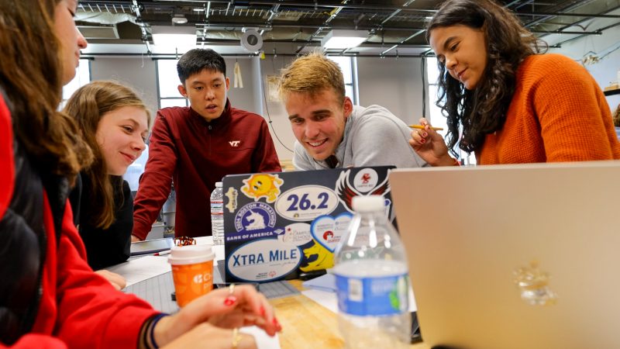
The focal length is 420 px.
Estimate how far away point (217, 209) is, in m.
1.64
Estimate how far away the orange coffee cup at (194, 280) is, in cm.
87.7
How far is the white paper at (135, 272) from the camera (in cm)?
131.1
